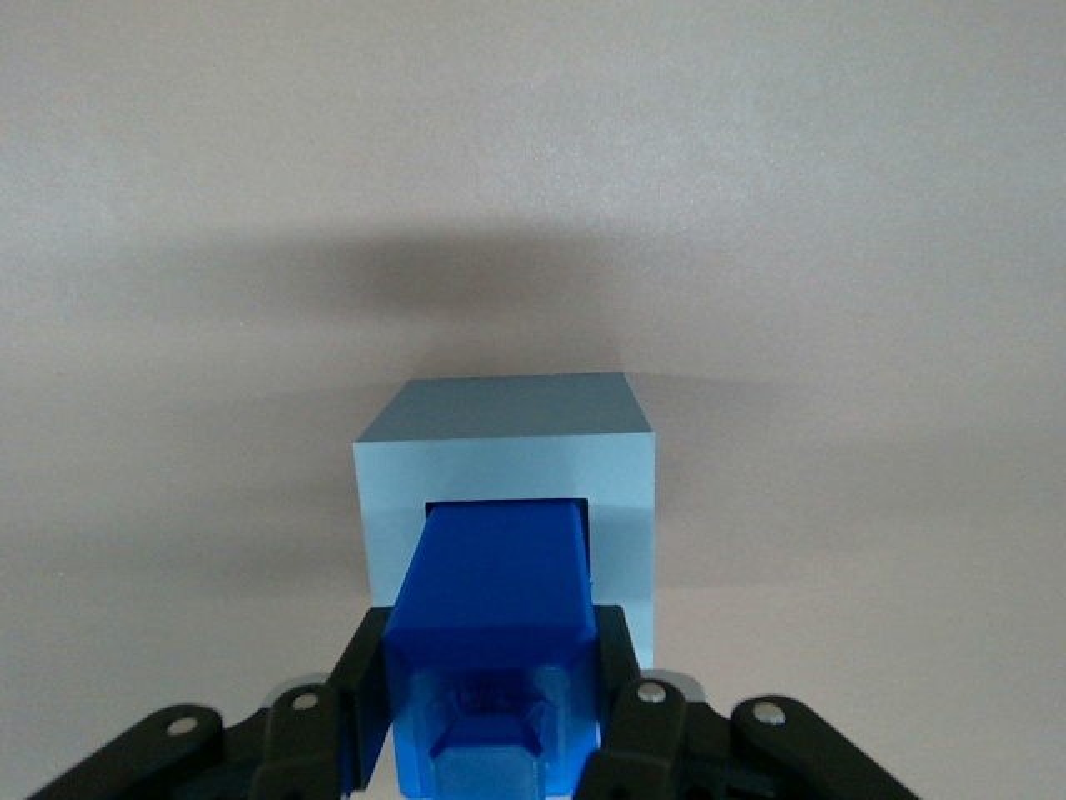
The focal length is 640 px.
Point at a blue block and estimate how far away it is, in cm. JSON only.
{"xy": [490, 634], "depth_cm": 12.9}
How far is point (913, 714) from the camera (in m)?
0.31
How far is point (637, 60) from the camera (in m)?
0.23
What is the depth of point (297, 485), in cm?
27.9
